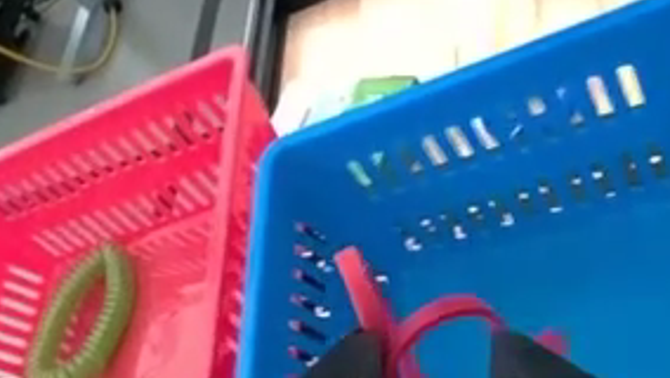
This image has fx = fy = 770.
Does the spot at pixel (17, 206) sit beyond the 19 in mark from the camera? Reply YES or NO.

NO

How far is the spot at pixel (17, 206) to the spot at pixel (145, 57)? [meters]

2.186 m

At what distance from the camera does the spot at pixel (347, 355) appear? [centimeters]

9.3 cm

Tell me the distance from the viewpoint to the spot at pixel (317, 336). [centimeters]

19.2 cm

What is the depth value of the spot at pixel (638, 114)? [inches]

7.1 in

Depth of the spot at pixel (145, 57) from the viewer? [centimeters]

239.5 cm

